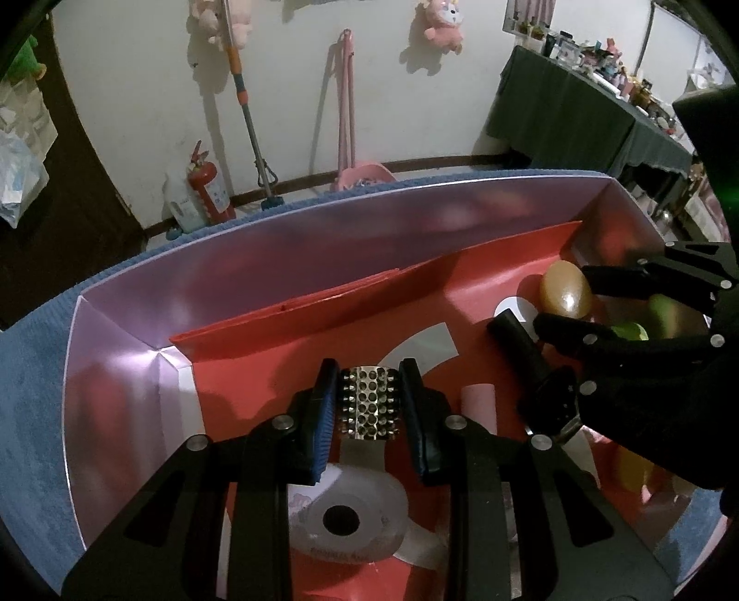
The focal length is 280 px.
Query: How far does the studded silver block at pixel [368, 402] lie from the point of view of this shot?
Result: 4 inches from the camera.
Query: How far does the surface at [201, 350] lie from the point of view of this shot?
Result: 5 inches from the camera.
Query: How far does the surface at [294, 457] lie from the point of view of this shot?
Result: 3 inches from the camera.
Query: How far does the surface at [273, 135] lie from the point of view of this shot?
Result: 38 inches from the camera.
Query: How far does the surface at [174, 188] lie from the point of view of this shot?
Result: 37 inches from the camera.
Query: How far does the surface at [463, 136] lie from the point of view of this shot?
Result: 48 inches from the camera.
